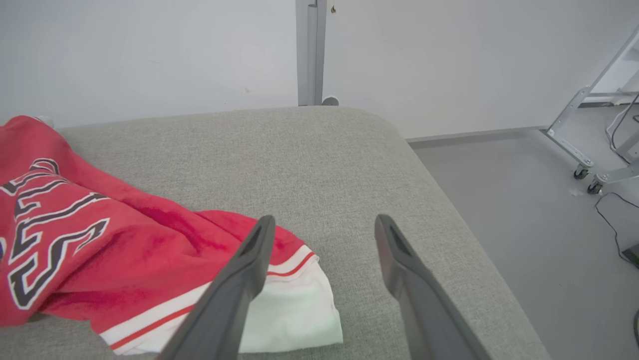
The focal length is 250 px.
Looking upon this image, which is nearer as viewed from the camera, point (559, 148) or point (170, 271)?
point (170, 271)

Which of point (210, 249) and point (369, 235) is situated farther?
point (369, 235)

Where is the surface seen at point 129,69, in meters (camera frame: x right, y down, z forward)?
(-0.320, -0.186, 0.407)

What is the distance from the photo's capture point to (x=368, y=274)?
19.8 cm

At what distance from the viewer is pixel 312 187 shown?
255 millimetres

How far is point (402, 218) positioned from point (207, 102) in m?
0.43

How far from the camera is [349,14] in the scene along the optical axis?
1.597 ft

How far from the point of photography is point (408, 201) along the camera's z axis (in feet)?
0.85

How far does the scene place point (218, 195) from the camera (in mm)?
237

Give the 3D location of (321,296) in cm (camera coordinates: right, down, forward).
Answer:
(0.3, 8.0, 16.9)

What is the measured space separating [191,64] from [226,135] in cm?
22.2

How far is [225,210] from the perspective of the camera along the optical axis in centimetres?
21.9

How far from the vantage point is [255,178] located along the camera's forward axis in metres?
0.26

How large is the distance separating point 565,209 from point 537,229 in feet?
0.50

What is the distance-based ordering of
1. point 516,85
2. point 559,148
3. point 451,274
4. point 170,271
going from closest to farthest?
point 170,271
point 451,274
point 516,85
point 559,148

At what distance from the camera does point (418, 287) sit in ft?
0.24

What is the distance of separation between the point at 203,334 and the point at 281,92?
0.50 metres

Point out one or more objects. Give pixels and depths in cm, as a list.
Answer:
- white wall (150, 49): 39.7 cm
- grey floor (524, 210): 72.5 cm
